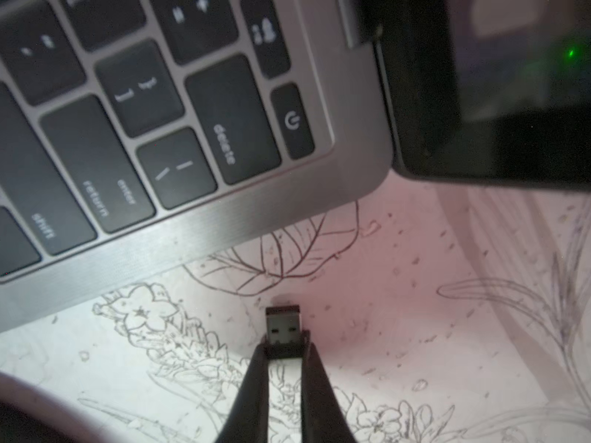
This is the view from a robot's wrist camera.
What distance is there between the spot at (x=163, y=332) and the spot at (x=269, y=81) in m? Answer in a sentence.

I'd say 0.088 m.

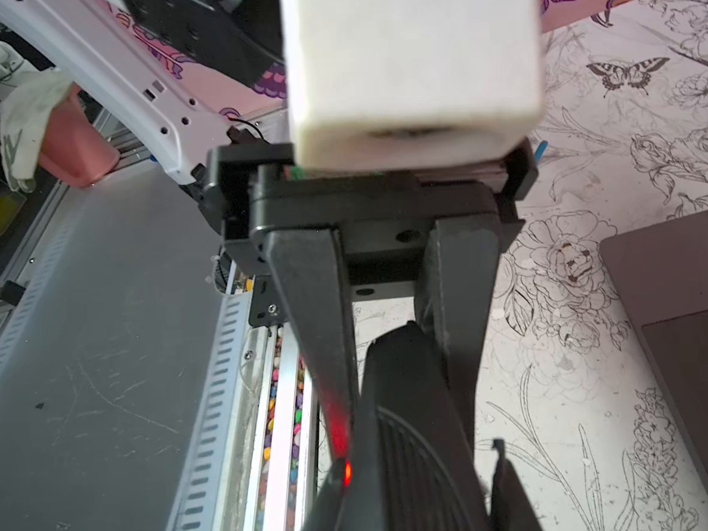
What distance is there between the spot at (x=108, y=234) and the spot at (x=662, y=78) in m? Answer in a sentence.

I'd say 0.820 m.

